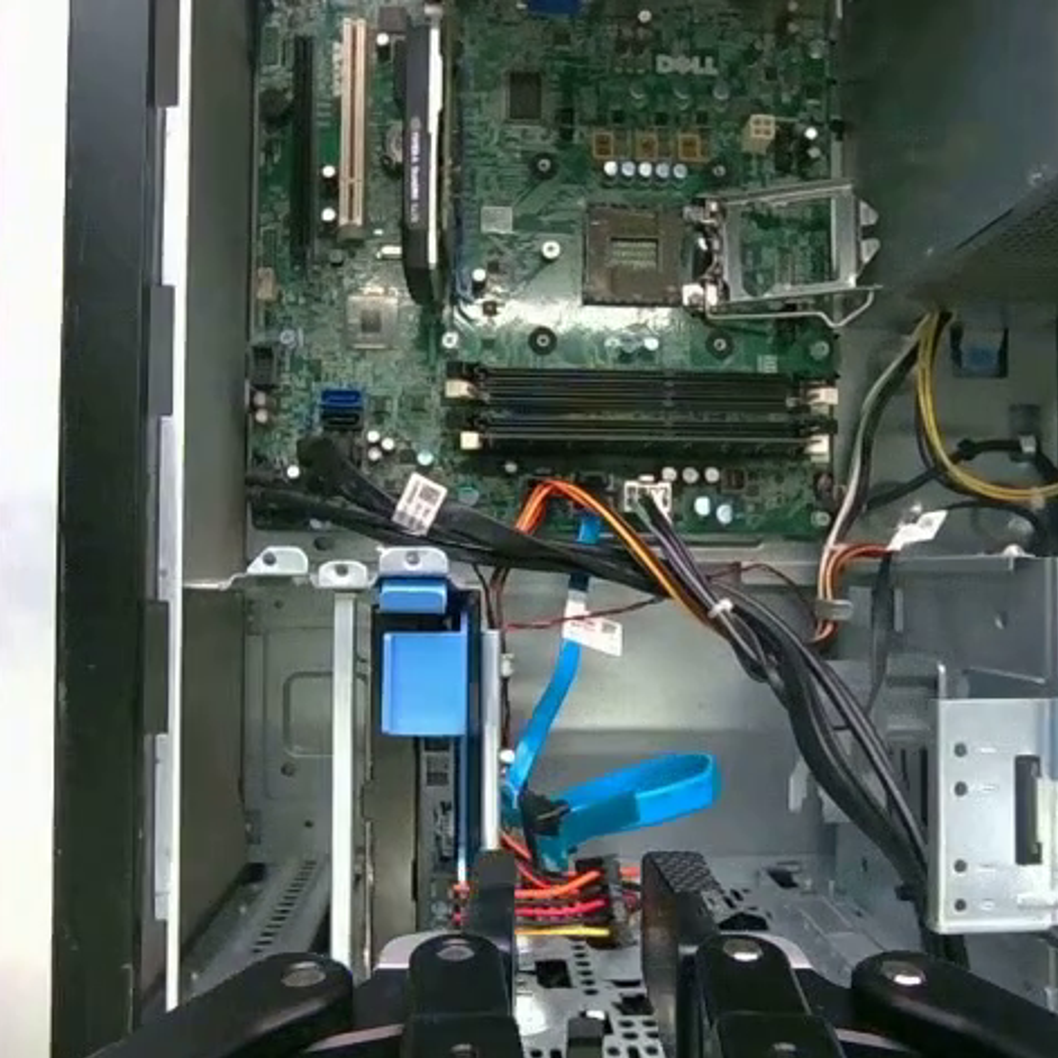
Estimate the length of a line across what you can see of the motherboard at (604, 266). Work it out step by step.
Physical size ≈ 24.4 cm
Endpoints: (254, 258), (854, 273)
Size in pixels = √((854 - 254)² + (273 - 258)²) = 600 px
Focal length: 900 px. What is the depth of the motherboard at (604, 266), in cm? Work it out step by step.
Distance = focal length · physical size / size in pixels = 900 · 24.4 / 600 = 36.6 cm
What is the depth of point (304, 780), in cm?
37.6
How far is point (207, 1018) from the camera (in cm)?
9.7
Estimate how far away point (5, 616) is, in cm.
37.5
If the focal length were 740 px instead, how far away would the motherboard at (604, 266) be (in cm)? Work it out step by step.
Distance = focal length · physical size / size in pixels = 740 · 24.4 / 600 = 30.1 cm
